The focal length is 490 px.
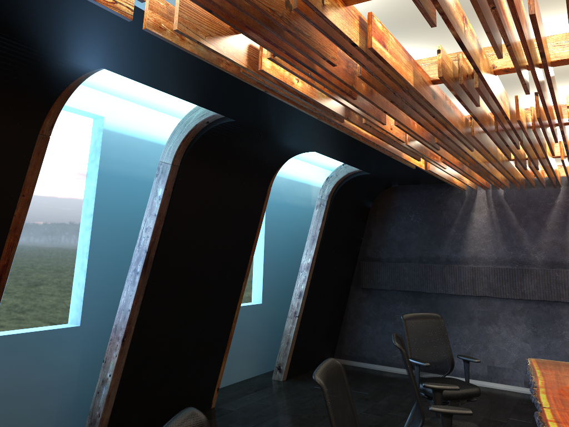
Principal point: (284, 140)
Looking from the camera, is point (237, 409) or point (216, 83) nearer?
point (216, 83)

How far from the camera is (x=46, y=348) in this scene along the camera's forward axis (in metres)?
4.69

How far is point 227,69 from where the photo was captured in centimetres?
295

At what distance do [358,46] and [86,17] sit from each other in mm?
1449

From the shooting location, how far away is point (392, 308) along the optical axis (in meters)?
8.20

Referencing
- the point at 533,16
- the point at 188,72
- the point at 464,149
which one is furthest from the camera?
the point at 464,149

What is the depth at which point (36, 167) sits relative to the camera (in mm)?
3604

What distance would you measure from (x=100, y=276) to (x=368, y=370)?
4970 mm

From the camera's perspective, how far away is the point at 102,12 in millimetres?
2525

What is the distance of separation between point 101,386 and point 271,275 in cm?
380

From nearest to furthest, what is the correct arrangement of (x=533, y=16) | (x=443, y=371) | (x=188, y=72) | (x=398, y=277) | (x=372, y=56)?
1. (x=533, y=16)
2. (x=372, y=56)
3. (x=188, y=72)
4. (x=443, y=371)
5. (x=398, y=277)

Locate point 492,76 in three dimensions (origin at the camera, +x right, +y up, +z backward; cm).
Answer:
(136, 42, -320)

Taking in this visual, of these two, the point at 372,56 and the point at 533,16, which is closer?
the point at 533,16

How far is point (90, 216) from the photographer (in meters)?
5.28

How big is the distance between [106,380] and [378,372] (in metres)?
4.91

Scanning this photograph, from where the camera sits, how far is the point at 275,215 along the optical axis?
27.3ft

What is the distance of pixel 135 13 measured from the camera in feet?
8.28

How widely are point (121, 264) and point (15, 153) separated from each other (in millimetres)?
2467

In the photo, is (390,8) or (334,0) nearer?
(334,0)

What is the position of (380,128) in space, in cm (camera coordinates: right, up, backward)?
(82, 10, -416)

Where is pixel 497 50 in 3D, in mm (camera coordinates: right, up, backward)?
(1107, 466, -2539)

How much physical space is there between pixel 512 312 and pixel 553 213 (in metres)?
1.60

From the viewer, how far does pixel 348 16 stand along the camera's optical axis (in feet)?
8.11
